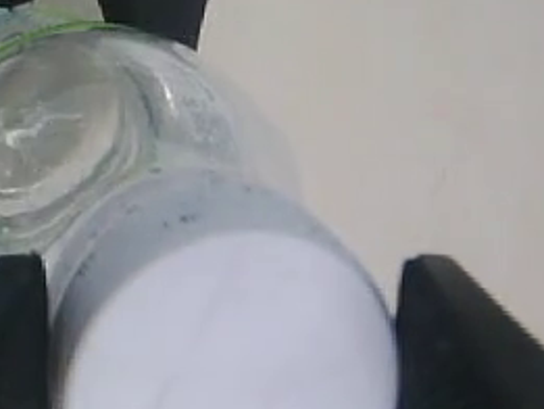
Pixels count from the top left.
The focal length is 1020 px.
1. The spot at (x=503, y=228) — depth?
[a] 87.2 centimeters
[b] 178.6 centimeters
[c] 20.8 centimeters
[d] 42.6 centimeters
[d] 42.6 centimeters
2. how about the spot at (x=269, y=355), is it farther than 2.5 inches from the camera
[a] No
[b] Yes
[b] Yes
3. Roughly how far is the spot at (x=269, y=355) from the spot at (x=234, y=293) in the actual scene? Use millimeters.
7 millimeters
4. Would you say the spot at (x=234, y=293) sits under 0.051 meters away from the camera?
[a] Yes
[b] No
[b] No
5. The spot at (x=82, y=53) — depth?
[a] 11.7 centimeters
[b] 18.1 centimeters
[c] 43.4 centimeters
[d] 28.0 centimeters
[b] 18.1 centimeters
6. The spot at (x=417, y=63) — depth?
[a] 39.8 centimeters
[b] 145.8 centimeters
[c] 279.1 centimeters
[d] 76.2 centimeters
[a] 39.8 centimeters
